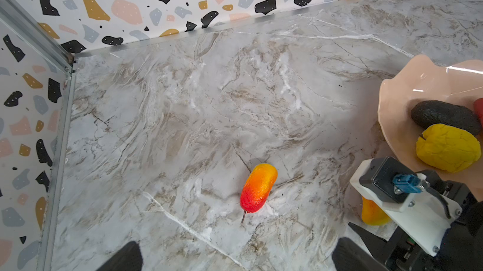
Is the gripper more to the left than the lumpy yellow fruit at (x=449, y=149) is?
Yep
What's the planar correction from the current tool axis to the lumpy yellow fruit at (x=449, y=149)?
It's 32.2 cm to the right and 5.8 cm down in the gripper's frame.
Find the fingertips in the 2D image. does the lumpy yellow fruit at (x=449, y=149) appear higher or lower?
The lumpy yellow fruit at (x=449, y=149) is higher in the 2D image.
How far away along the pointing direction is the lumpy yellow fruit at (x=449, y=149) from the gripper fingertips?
Roughly 19.5 cm ahead of the tips.
